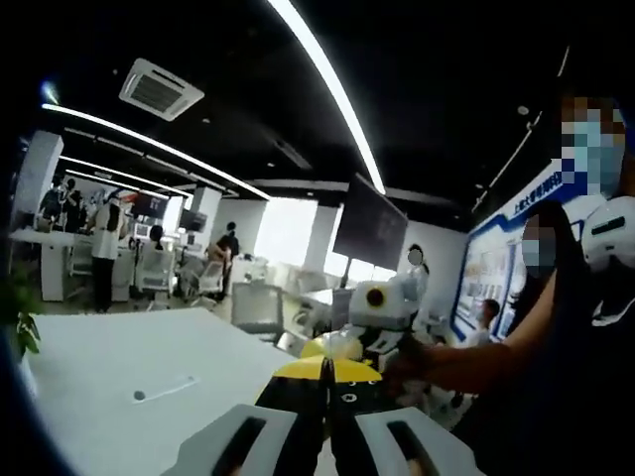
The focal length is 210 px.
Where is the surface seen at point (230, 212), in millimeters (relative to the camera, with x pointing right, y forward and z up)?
(-3159, 6167, 1498)

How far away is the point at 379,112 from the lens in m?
1.922

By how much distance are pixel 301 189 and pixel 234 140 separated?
86.53 inches

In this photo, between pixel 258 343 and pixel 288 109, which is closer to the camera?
pixel 258 343

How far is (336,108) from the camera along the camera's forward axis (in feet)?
6.717

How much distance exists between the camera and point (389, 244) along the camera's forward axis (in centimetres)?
112.8

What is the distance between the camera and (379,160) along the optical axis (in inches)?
119.21

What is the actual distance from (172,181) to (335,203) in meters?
5.646

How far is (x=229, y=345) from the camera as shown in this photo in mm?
818

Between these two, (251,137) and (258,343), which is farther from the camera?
(251,137)

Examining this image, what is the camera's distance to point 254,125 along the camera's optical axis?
8.317 ft

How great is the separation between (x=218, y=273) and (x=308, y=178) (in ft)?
8.923

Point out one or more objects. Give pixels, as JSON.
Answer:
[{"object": "yellow bag", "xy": [330, 347]}]

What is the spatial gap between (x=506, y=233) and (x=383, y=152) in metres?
2.074

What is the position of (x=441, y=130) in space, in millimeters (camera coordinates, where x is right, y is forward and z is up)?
(1334, 1881, 1525)

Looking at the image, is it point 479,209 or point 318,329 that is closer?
point 318,329

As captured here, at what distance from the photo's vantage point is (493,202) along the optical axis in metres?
2.353

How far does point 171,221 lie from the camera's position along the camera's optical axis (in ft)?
20.130
